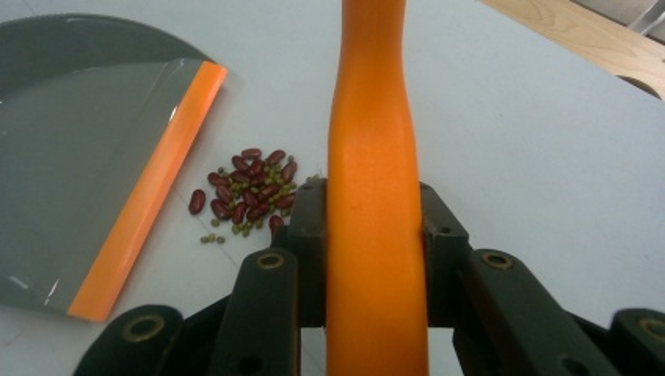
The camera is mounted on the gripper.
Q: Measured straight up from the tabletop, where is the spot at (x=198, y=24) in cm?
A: It's 0.0 cm up.
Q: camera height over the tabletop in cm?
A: It's 18.7 cm up.
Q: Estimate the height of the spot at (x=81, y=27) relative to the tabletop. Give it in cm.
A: Its height is 3.6 cm.
